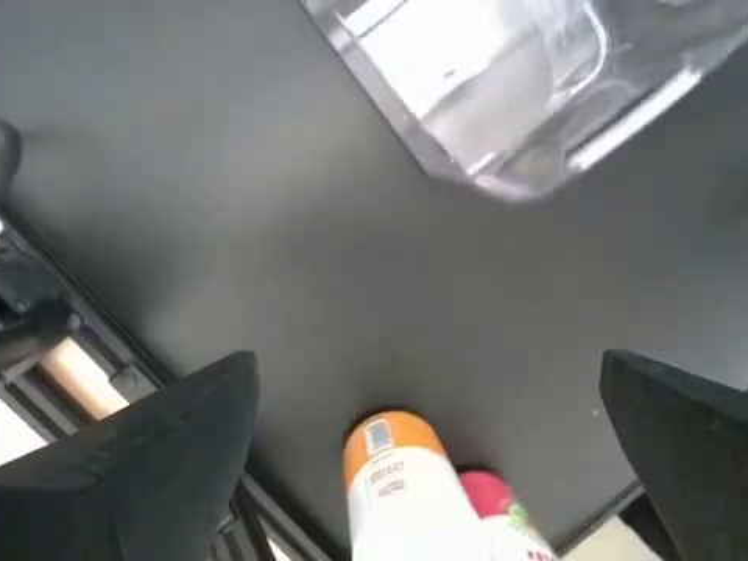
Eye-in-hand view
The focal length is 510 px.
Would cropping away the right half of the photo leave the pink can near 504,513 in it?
no
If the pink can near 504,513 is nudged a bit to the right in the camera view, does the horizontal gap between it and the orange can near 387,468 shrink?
no
